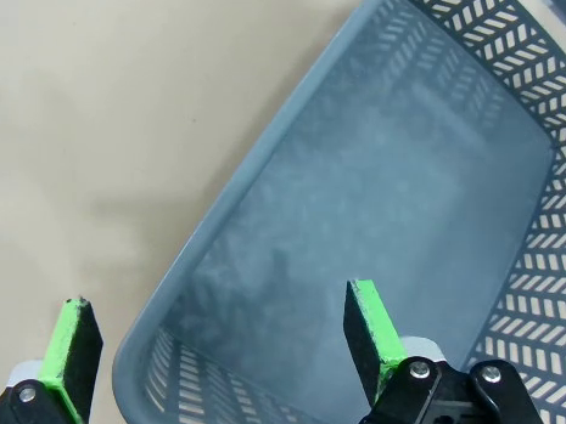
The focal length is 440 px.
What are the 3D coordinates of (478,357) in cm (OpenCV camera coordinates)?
(13.5, 10.3, 27.6)

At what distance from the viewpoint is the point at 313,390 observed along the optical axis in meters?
0.25

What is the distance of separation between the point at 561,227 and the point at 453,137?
0.10m

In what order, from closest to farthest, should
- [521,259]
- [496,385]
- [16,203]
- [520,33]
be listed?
[496,385] → [16,203] → [520,33] → [521,259]

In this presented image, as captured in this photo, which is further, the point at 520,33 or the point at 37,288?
the point at 520,33

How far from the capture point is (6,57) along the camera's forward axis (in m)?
0.21

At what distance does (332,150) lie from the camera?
0.861ft

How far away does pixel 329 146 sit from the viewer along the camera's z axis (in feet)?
0.86

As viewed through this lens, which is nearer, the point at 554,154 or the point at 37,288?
the point at 37,288

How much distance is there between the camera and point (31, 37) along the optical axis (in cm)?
21.8

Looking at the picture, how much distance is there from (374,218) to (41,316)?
20.3 cm

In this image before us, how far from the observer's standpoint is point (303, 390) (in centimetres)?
24.6

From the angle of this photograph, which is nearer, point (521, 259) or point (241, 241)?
point (241, 241)

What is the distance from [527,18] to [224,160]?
0.22 metres

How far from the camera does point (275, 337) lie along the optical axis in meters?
0.24

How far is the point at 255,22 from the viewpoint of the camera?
10.06 inches

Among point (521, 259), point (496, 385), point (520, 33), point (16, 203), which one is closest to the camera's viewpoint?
point (496, 385)

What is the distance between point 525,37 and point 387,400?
0.900 feet

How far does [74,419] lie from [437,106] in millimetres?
279

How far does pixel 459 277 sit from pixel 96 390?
23.8 cm

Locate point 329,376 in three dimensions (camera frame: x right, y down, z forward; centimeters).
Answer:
(2.6, 9.8, 25.0)

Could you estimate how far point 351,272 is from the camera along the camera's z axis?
26.0 centimetres

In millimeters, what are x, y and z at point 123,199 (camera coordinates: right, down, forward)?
(-87, -6, 230)
